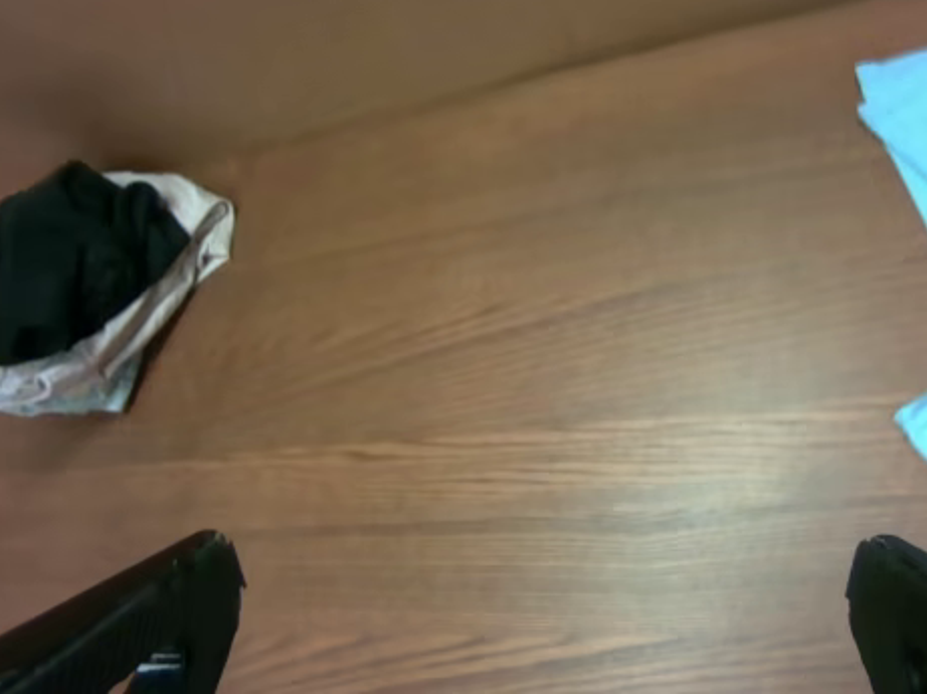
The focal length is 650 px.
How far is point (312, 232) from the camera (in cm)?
71.8
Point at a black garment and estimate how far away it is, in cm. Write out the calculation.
Pixel: (77, 242)
Edge pixels: (12, 196), (103, 324)
Size in pixels = √((103 - 12)² + (324 - 196)²) = 157 px
True size ≈ 16.0 cm
Depth = focal length · true size / size in pixels = 650 · 16.0 / 157 = 66.2 cm
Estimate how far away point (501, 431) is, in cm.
57.4
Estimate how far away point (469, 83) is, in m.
0.699
